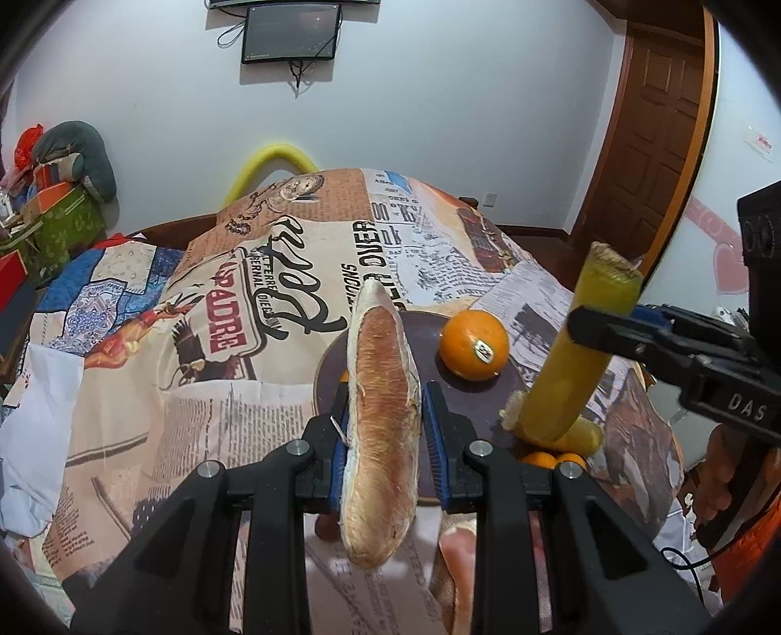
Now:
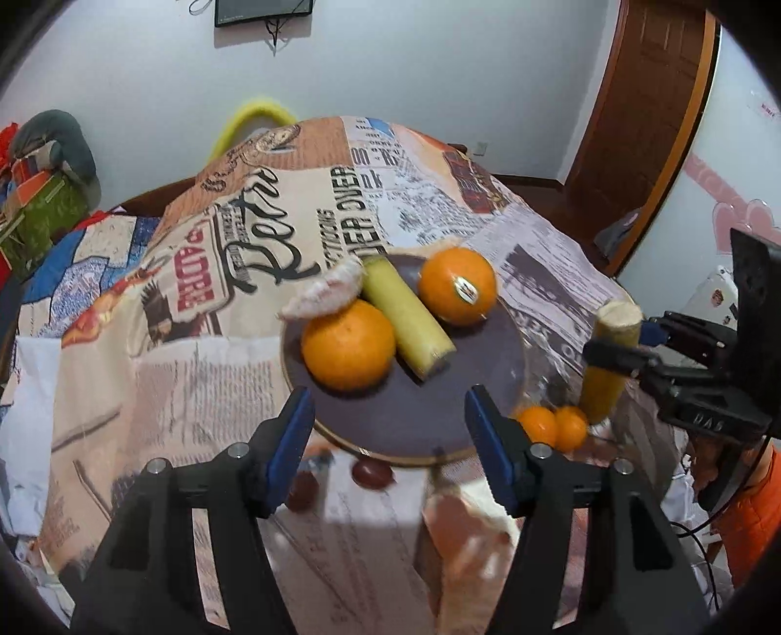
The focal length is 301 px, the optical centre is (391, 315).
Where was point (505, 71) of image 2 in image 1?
[515, 121]
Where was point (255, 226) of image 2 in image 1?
[283, 275]
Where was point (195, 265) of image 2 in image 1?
[226, 308]
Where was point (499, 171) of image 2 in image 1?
[507, 222]
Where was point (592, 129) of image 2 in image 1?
[597, 177]
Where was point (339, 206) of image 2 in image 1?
[362, 261]
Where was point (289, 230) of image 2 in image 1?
[315, 282]
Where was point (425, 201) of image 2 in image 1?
[441, 259]
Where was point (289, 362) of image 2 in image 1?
[321, 406]
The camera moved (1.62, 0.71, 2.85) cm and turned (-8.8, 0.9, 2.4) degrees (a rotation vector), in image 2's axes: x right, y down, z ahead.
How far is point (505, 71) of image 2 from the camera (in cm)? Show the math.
Match in image 1: (515, 121)
Lens distortion: too large to triangulate
Depth by eye ≈ 117.7 cm
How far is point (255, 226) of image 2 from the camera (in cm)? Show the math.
Match in image 1: (283, 275)
Lens distortion: too large to triangulate
Depth by eye ≈ 34.3 cm
